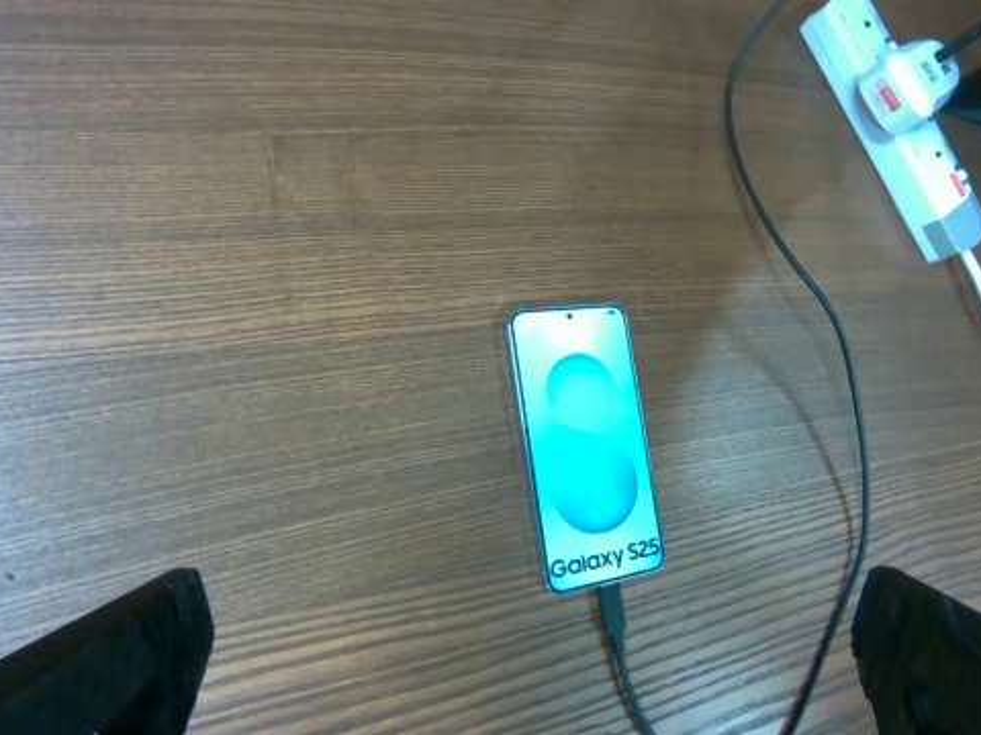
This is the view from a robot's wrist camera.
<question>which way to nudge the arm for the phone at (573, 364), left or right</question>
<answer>right</answer>
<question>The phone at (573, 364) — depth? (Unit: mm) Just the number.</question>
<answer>351</answer>
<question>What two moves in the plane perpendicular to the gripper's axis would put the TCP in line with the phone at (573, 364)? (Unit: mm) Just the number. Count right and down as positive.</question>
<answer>[19, 80]</answer>
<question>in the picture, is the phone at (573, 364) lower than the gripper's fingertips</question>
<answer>no</answer>
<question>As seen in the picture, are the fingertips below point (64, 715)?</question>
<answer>no</answer>
